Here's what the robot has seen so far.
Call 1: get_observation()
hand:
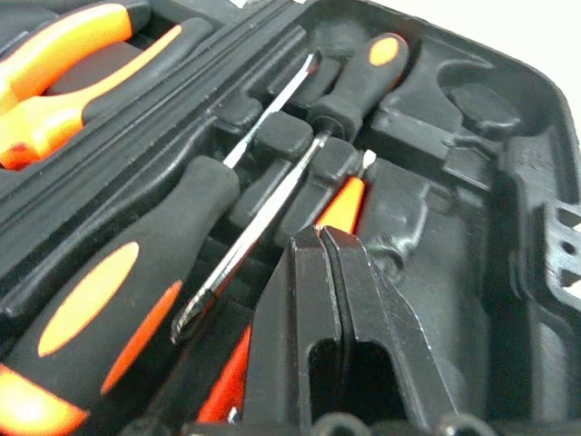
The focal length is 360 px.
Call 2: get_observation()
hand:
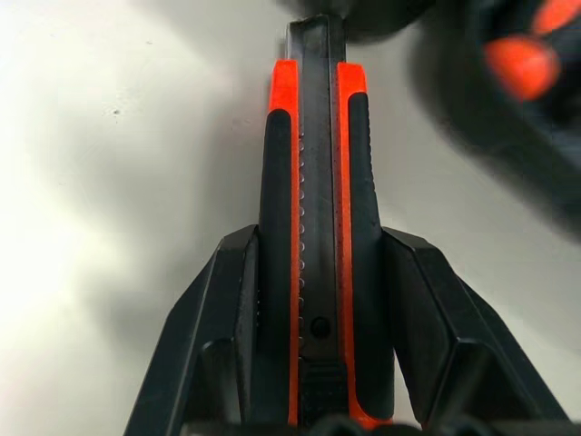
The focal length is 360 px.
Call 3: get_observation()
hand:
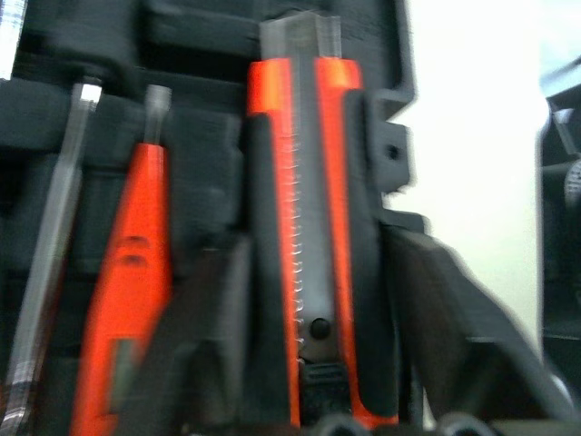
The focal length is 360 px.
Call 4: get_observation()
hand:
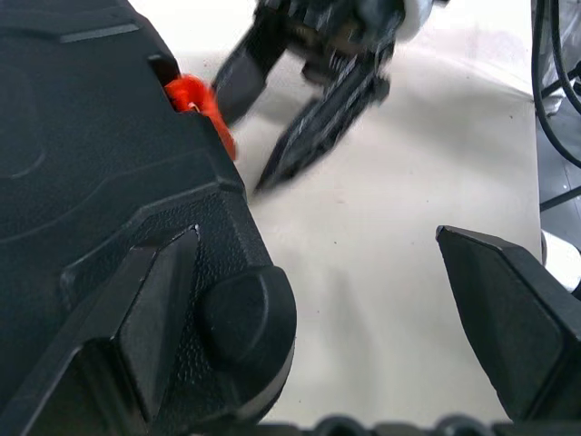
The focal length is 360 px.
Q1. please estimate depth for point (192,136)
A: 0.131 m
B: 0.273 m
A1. A: 0.131 m

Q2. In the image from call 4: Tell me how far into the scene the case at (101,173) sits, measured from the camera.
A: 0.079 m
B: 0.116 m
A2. B: 0.116 m

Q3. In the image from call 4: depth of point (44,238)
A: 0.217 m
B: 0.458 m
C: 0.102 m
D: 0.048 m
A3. C: 0.102 m

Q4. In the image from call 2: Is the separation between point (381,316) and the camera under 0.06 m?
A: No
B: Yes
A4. A: No

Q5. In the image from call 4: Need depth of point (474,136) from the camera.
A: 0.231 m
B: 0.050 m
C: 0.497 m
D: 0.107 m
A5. A: 0.231 m

